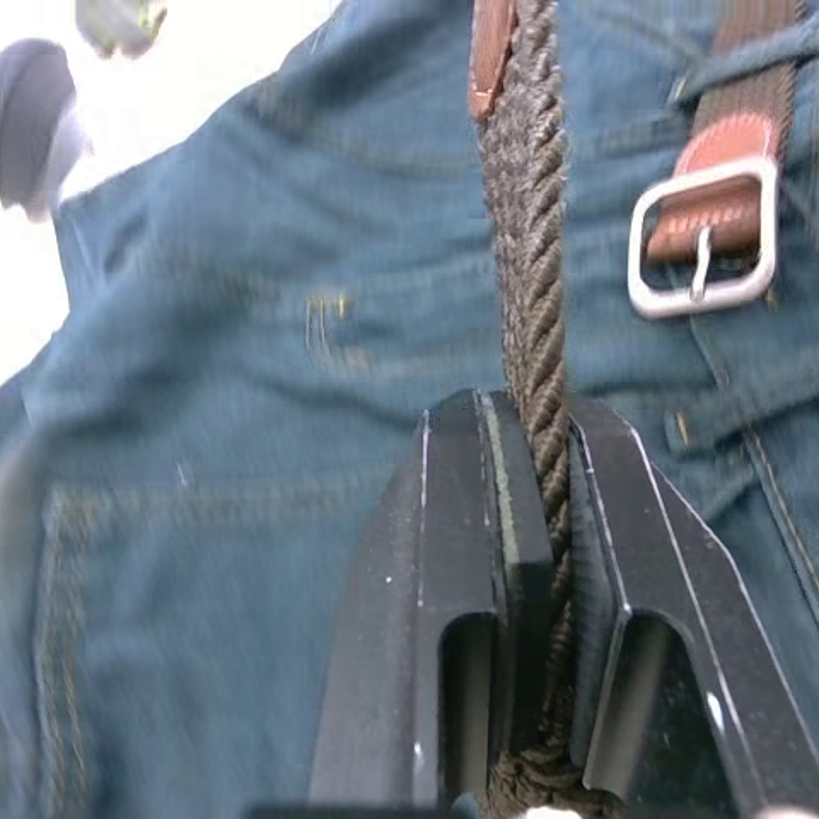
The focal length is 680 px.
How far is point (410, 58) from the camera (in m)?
0.34
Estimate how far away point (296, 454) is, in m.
0.23
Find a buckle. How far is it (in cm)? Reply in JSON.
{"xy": [703, 297], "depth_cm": 17.9}
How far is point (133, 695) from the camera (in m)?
0.20
